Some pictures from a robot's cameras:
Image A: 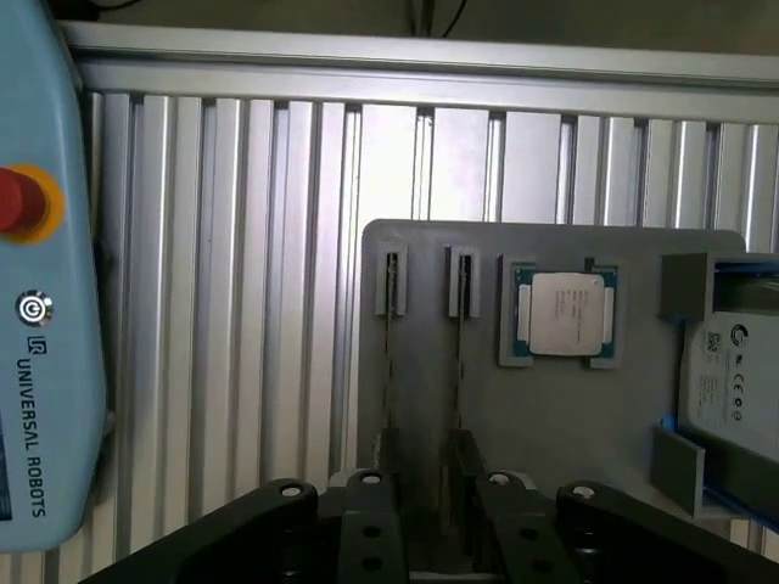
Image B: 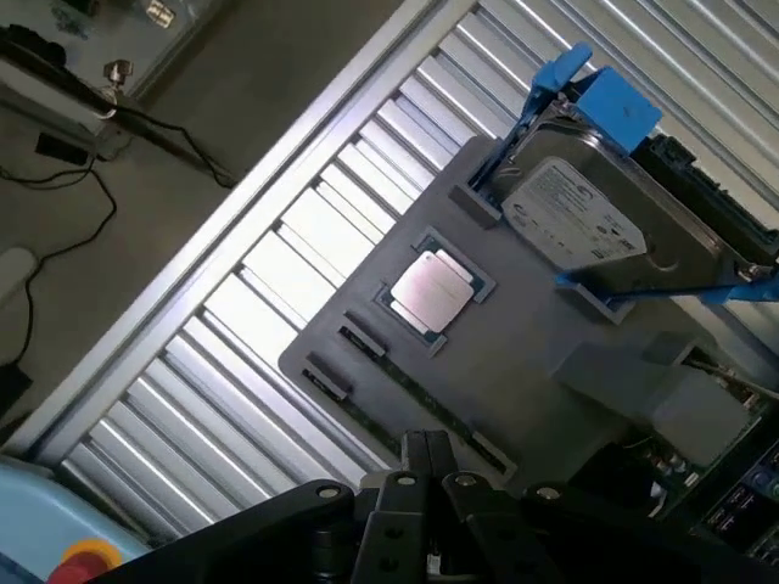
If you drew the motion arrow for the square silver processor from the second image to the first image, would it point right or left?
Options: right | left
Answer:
right
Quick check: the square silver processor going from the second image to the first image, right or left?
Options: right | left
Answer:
right
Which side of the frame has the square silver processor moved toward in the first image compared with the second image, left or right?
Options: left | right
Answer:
right
